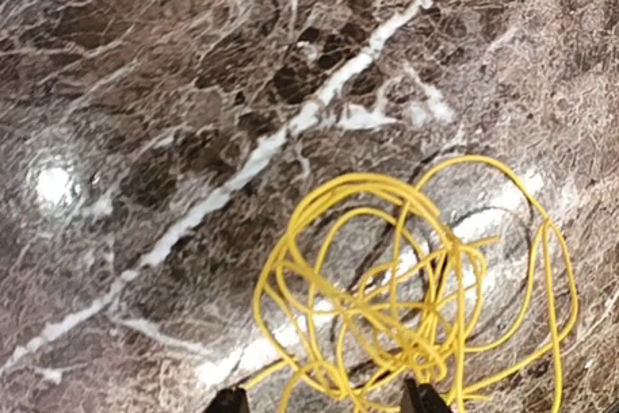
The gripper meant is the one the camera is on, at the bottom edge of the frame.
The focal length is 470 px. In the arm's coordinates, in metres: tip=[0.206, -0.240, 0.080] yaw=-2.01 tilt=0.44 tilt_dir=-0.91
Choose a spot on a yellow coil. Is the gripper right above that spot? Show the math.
Yellow coil: pixel (424, 345)
Where the gripper would land: (284, 307)
Offset right in the picture ≈ 0.054 m
Offset up in the picture ≈ -0.021 m
Picture right, in the arm's axes = (cos(yaw), sin(yaw)) = (cos(-2.01), sin(-2.01)) = (-0.425, -0.905)
Picture up, in the arm's axes = (-sin(yaw), cos(yaw)) = (0.905, -0.425)
Move = offset right × picture right + offset up × picture up = 0.054 × (-0.425, -0.905) + (-0.021) × (0.905, -0.425) = (-0.042, -0.040) m
Goal = tip + move = (0.206, -0.240) + (-0.042, -0.040) = (0.164, -0.280) m
Distance to move = √((-0.042)² + (-0.040)²) = 0.058 m
Lined up (within 0.02 m)? 0.058 ≥ 0.02, so no
